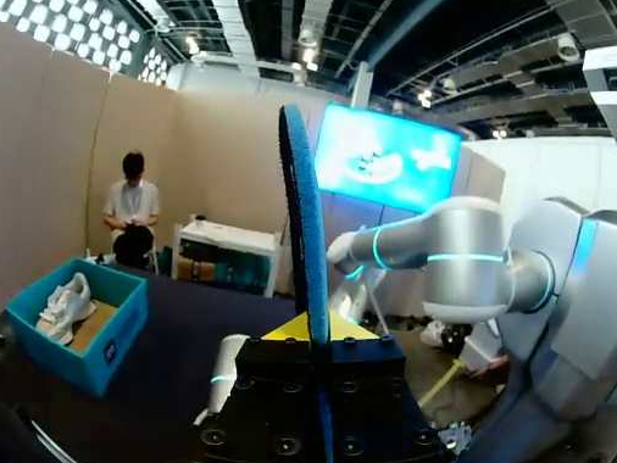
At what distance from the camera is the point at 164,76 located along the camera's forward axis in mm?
5600

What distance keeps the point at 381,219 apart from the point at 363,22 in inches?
193.59

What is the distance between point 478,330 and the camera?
1.788 meters

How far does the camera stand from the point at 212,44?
5202mm

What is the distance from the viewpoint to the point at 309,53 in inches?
205.23

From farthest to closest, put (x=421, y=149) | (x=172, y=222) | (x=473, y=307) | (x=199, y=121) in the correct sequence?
(x=172, y=222) > (x=199, y=121) > (x=421, y=149) > (x=473, y=307)

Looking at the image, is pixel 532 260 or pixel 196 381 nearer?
pixel 532 260

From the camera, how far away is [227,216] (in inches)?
91.10

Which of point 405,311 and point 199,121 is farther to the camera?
point 405,311

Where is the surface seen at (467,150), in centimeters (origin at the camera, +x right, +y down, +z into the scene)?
(154.5, -76.9, 207.4)

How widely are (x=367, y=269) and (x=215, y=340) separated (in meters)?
0.499

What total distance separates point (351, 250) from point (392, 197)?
1.299 meters

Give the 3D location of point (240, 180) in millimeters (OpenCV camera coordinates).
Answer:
(-616, -450, 2249)

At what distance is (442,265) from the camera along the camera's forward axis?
325mm

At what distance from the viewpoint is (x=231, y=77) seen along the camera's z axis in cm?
613.1

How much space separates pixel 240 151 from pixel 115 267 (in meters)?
1.615

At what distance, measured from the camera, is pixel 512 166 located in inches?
88.77

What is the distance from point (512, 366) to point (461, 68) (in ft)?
20.212

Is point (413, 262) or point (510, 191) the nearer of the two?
point (413, 262)

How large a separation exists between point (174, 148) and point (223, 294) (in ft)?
6.206

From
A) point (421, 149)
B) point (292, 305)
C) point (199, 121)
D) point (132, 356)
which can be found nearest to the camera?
point (132, 356)

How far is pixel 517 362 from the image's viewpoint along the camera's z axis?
36.6 centimetres

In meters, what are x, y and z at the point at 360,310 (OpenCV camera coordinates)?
(0.125, 0.195, 0.606)
